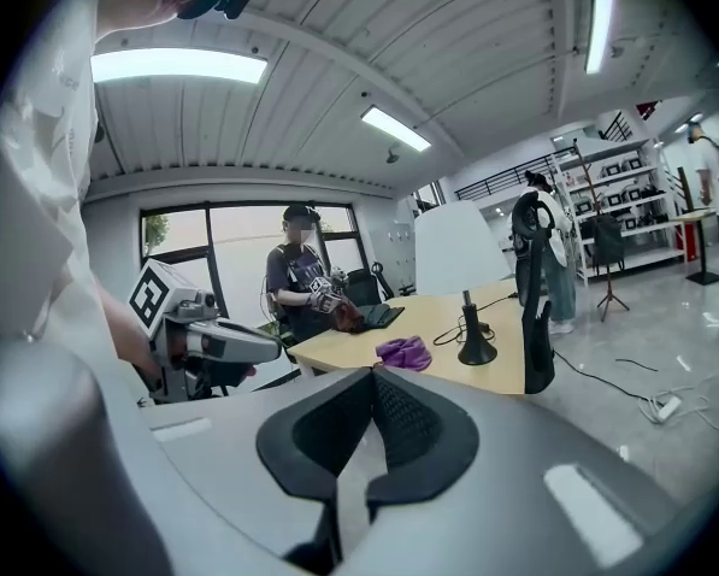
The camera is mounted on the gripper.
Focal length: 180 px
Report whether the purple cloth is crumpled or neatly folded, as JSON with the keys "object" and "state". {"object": "purple cloth", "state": "crumpled"}
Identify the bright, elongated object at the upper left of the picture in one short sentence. It is a ceiling light.
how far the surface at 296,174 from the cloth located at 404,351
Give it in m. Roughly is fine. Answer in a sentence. The 3D distance between the surface at 296,174 and the cloth located at 404,351 comes to 3.0 meters.
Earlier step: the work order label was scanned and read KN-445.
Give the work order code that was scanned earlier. KN-445
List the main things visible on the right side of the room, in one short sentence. There are white shelves holding dark items, a stand with something dark hanging on it, a standing person, and white cables on the floor.
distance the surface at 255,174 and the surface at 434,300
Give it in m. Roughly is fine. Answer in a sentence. Between the surface at 255,174 and the surface at 434,300, the distance is 2.7 meters.
